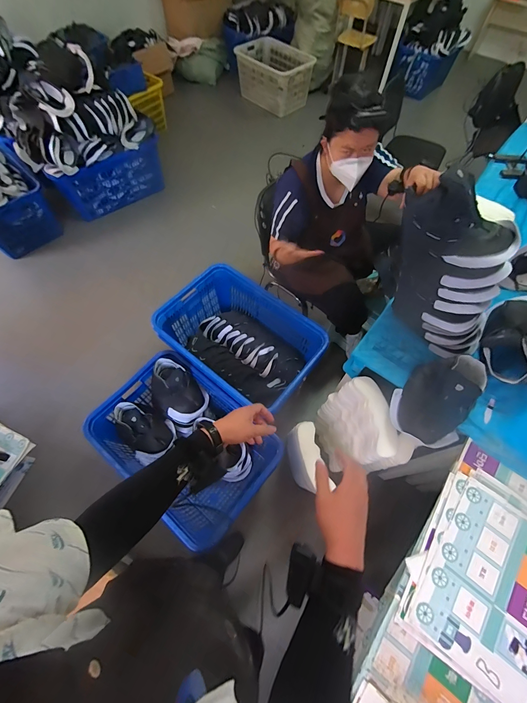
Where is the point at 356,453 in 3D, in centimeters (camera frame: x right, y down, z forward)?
(36.0, 39.5, 115.4)

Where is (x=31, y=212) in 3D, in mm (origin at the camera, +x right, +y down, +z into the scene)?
(-1668, -995, 2128)

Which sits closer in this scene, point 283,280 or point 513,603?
point 513,603

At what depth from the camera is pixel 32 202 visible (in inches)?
82.35

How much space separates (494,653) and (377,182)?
1.466 metres

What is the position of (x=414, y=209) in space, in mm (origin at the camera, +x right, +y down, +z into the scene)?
(406, -381, 797)

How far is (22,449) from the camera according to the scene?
4.669 ft

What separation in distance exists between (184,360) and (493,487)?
117.7 centimetres

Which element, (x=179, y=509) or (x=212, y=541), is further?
(x=179, y=509)

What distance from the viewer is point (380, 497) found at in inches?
62.62

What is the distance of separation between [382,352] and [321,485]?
679 mm

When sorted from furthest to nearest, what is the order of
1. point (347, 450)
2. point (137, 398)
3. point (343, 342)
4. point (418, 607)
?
point (343, 342), point (137, 398), point (347, 450), point (418, 607)

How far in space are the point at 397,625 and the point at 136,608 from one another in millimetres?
588

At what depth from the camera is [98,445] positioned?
126.2 cm

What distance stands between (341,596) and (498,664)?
0.648 meters

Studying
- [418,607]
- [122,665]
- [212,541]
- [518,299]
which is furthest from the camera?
[212,541]

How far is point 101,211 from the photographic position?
7.968 ft

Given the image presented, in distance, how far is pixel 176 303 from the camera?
1.518 m

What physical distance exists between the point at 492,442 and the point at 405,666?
0.607m

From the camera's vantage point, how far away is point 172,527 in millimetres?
1128

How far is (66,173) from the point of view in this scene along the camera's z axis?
2.023m

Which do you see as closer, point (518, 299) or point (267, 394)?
point (518, 299)

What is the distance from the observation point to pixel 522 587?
72.8 centimetres
